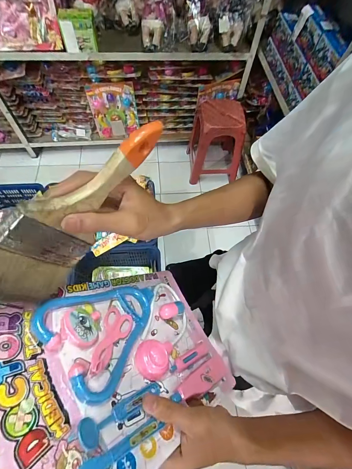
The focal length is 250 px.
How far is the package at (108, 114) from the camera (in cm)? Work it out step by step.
Endpoints: (112, 82), (112, 139)
Real size ≈ 37.6 cm
Apparent size = 139 − 82 = 57 px
Distance from the camera = focal length × real size ÷ apparent size = 250 × 37.6 ÷ 57 = 164.9 cm
